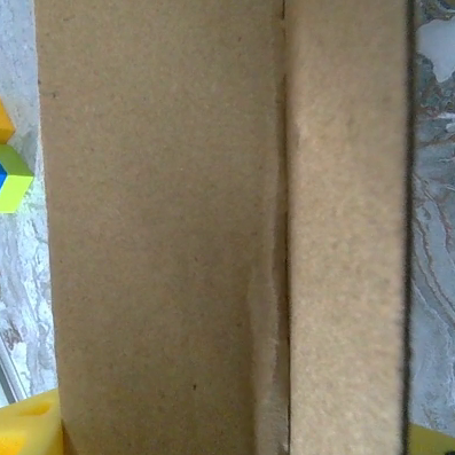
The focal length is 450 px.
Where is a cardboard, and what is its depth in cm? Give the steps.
Pixel: (210, 124)
Edges: (49, 235), (403, 235)
Apparent span = 403 - 49 = 354 px
Actual span: about 5.0 cm
Depth = focal length * actual span / apparent span = 450 * 5.0 / 354 = 6.4 cm
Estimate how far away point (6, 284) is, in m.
0.301
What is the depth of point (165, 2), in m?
0.064
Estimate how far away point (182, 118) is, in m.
0.065
